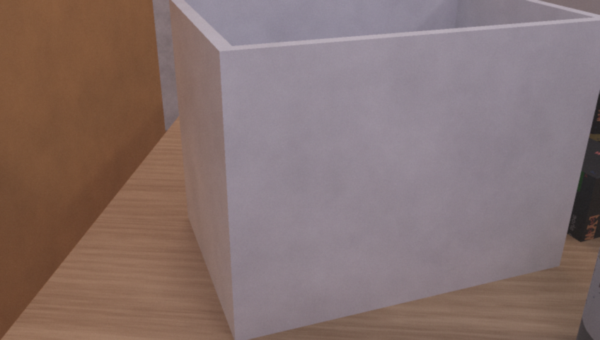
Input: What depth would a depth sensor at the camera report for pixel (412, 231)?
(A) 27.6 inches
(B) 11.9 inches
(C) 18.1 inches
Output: (C)
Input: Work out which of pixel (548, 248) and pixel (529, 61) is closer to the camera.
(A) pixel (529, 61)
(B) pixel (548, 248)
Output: (A)
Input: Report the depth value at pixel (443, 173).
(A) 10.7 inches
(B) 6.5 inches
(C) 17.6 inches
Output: (C)
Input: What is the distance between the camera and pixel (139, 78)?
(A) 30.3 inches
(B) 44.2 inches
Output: (B)
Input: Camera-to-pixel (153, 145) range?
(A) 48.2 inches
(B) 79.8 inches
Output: (A)
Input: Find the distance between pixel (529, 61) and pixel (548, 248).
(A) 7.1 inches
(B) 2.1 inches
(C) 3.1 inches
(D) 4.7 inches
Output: (A)
